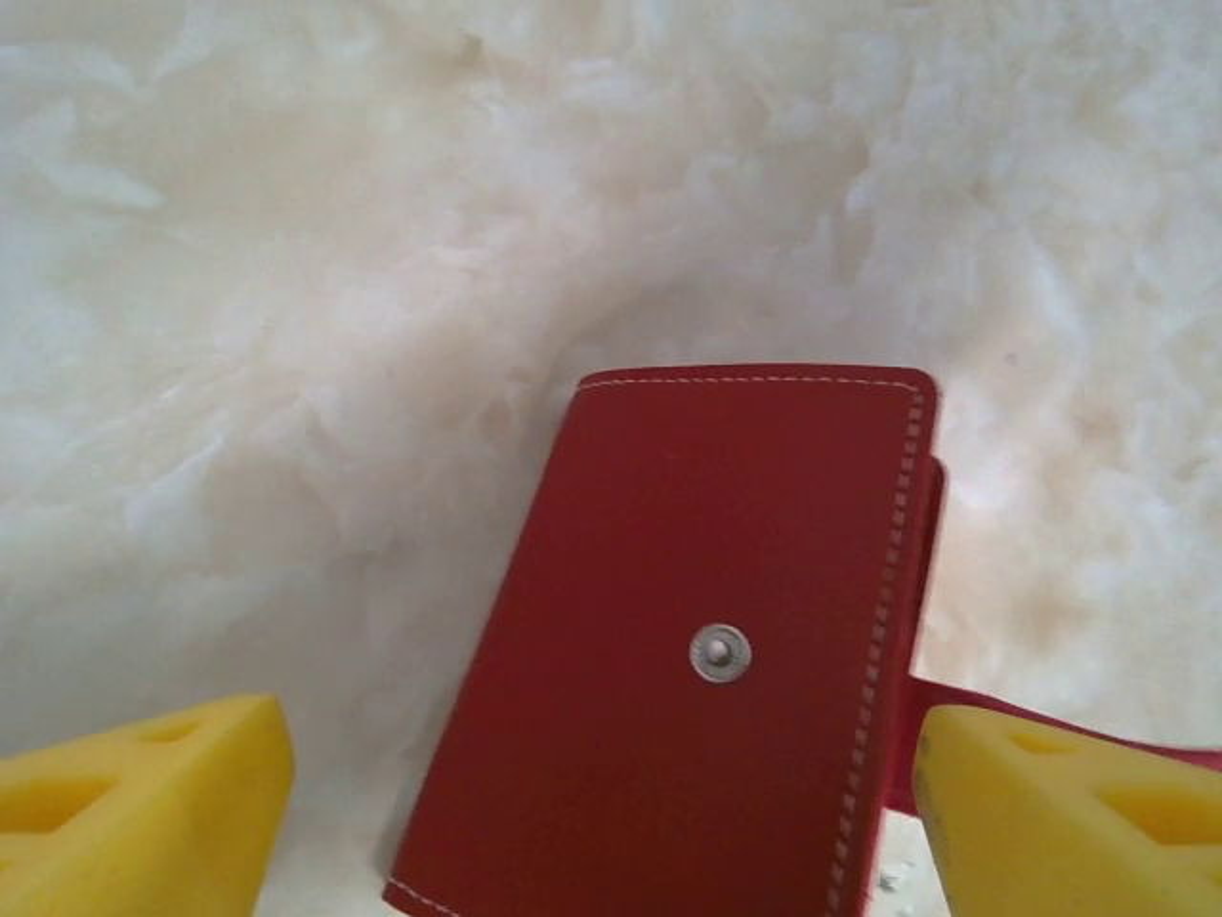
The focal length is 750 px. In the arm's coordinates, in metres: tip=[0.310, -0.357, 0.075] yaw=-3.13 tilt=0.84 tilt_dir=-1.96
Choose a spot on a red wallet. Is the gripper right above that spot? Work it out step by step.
Red wallet: at (690, 711)
Spot straight below the gripper: (521, 728)
Offset right in the image ≈ 0.019 m
Offset up in the image ≈ 0.004 m
Image right, in the arm's axes = (cos(yaw), sin(yaw)) = (cos(-3.13), sin(-3.13)) = (-1.000, -0.012)
Image up, in the arm's axes = (-sin(yaw), cos(yaw)) = (0.012, -1.000)
Move = offset right × image right + offset up × image up = 0.019 × (-1.000, -0.012) + 0.004 × (0.012, -1.000) = (-0.019, -0.004) m
Target = tip + move = (0.310, -0.357) + (-0.019, -0.004) = (0.291, -0.361) m
Distance to move = √((-0.019)² + (-0.004)²) = 0.019 m
Lined up (within 0.02 m)? 0.019 < 0.02, so yes
